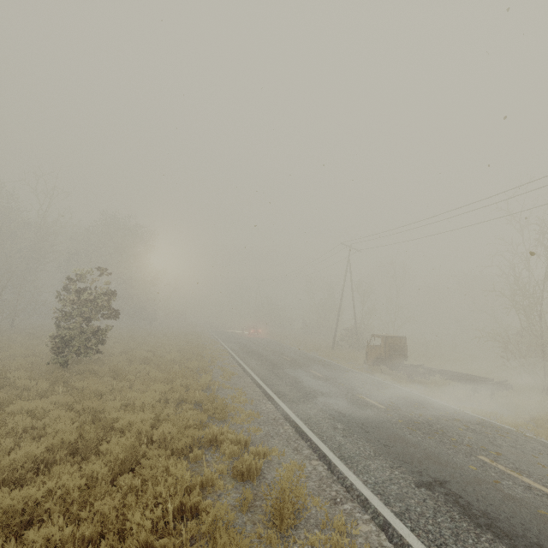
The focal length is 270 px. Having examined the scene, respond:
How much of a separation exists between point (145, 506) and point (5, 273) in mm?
27251

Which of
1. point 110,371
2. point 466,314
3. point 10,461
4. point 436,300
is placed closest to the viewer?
point 10,461

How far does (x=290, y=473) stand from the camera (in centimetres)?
593

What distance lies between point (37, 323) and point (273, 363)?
31.4 m

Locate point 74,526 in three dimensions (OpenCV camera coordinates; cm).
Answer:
(-302, 381, 414)

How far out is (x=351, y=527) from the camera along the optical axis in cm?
444

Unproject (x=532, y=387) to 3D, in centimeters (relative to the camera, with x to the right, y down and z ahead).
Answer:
(1549, 681, 1644)

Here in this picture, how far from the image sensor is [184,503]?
4418 millimetres

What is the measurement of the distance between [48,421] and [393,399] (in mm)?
11730

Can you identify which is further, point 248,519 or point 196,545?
point 248,519

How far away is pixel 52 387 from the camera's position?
1002 cm

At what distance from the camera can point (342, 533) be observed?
437 cm

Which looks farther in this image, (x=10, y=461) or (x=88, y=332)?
(x=88, y=332)

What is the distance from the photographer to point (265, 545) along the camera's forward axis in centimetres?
405

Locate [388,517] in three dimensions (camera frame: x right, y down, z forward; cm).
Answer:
(192, 408, 459)

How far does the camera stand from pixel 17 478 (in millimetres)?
5266

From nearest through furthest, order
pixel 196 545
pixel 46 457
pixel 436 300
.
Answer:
pixel 196 545, pixel 46 457, pixel 436 300

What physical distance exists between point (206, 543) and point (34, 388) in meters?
9.18

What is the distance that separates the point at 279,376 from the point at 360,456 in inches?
319

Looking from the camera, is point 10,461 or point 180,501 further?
point 10,461
